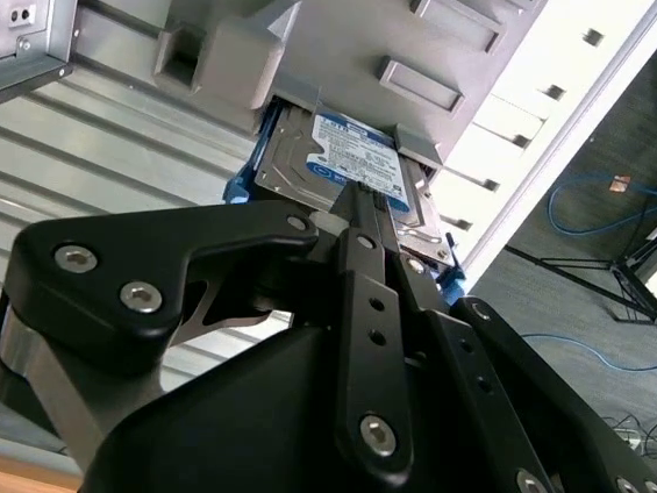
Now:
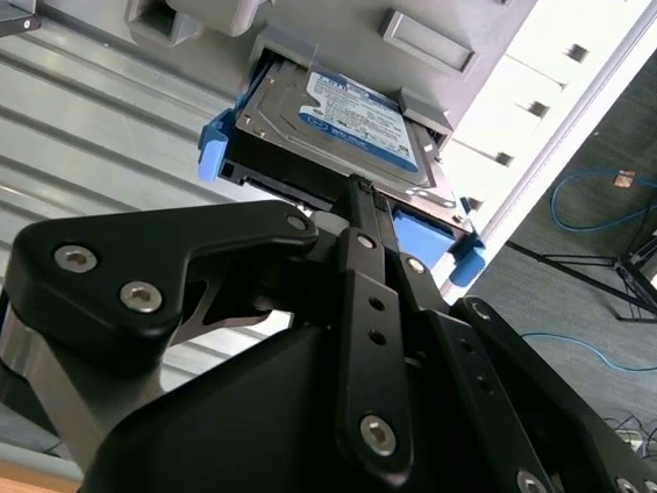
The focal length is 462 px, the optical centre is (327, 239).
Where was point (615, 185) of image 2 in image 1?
[611, 190]
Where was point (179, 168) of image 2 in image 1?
[198, 195]
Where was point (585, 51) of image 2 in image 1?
[562, 91]
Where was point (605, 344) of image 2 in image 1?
[602, 345]
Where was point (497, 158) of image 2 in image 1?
[484, 184]
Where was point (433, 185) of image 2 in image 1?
[421, 223]
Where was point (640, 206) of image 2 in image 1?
[635, 210]
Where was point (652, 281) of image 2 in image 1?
[647, 284]
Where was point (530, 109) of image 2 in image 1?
[514, 141]
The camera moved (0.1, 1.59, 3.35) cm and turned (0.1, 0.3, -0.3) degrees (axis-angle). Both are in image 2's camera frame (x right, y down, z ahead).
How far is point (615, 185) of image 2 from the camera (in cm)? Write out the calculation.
Match in image 1: (611, 190)
Lens distortion: small
Without the rotation = (611, 190) rotated by (-0.1, -0.3, 0.3) degrees = (608, 192)
Parallax in x = 608 - 615 = -7 px, too small to triangulate
Depth ≈ 122.7 cm
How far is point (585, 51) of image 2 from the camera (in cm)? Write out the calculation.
Match in image 1: (562, 91)
Lens distortion: small
Without the rotation = (562, 91) rotated by (-0.1, -0.3, 0.3) degrees = (560, 94)
Parallax in y = 94 - 51 = 43 px
Pixels from centre = 94 - 239 = -145 px
Depth = (focal length × move down - pixels from centre × move ahead) / parallax = (462 × 1.59 - (-145) × 3.35) / 43 = (734.58 - (-485.75)) / 43 = 1220.33 / 43 = 28.4 cm
